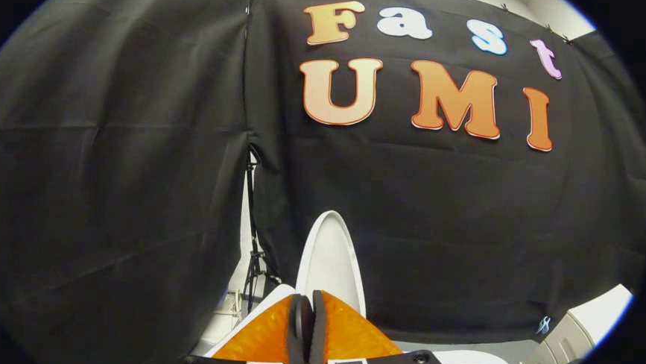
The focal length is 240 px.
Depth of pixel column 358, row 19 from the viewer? Approximately 90.9 cm.
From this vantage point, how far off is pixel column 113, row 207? Roughly 45.0 cm from the viewpoint.
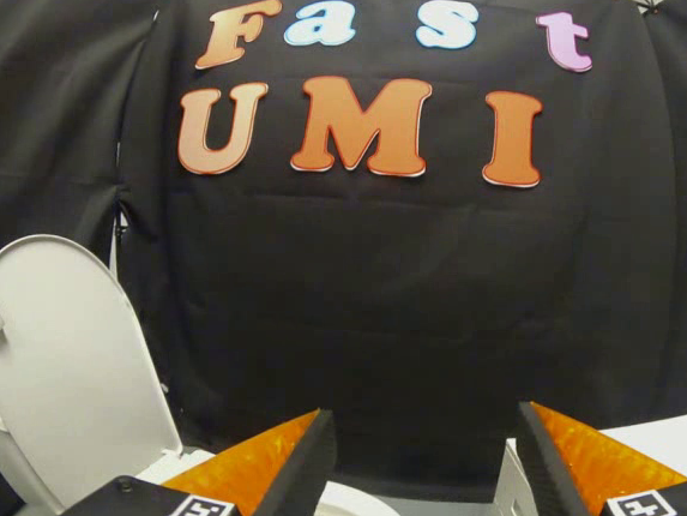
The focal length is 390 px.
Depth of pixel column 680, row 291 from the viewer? Approximately 83.7 cm.
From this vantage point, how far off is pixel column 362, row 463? Roughly 116.9 cm from the viewpoint.
